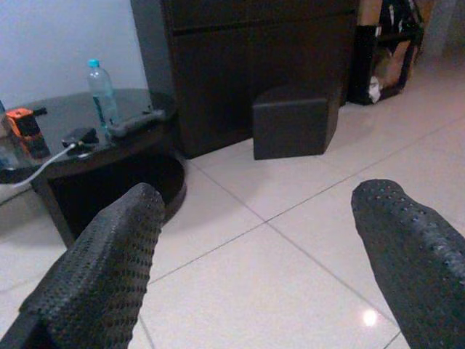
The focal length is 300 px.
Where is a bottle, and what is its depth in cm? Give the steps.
Pixel: (99, 80)
Opposite edges: (92, 96), (112, 90)
Span in the image = sqrt((112 - 92)^2 + (96 - 90)^2) = 21 px
Real span: about 6.4 cm
Distance from the camera = focal length * real span / span in the image = 300 * 6.4 / 21 = 91.4 cm
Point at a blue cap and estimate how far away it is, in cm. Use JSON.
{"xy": [94, 63], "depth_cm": 89.7}
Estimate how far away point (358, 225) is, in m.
0.10
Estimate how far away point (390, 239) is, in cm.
7.7
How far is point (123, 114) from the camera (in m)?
1.10
